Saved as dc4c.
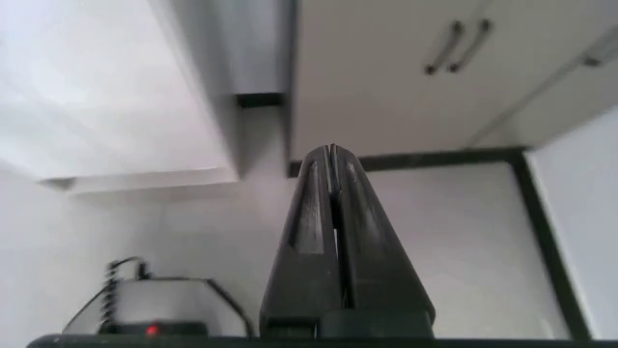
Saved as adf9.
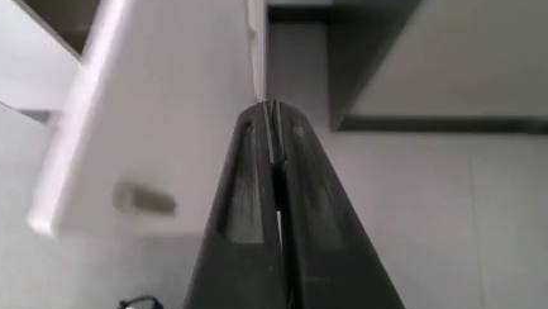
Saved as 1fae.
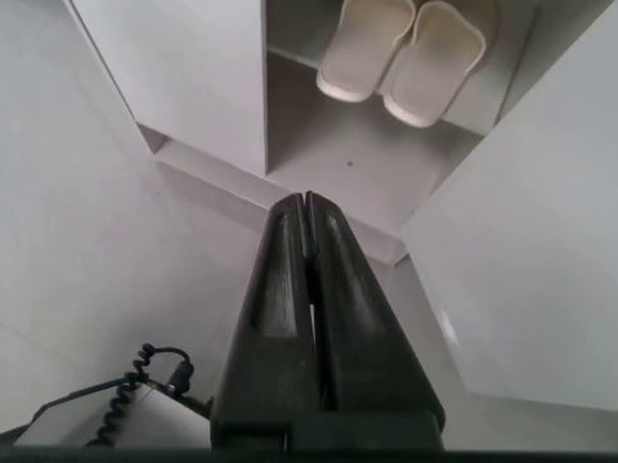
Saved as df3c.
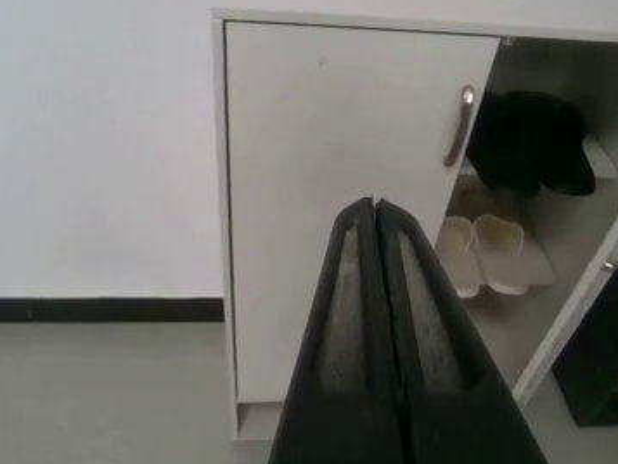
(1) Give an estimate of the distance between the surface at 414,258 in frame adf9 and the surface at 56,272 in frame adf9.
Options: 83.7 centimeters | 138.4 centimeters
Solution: 83.7 centimeters
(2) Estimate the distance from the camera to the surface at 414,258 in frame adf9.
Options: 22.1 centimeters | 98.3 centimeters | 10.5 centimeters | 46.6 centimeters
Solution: 98.3 centimeters
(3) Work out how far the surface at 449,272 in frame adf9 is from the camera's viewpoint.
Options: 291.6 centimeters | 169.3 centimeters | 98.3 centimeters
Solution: 98.3 centimeters
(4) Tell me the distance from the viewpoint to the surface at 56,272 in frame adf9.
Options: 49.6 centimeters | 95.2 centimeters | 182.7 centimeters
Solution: 95.2 centimeters
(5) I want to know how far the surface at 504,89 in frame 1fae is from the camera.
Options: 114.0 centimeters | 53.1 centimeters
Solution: 53.1 centimeters
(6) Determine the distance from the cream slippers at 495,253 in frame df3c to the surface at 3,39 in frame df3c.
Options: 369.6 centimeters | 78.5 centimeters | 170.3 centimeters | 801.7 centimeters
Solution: 78.5 centimeters
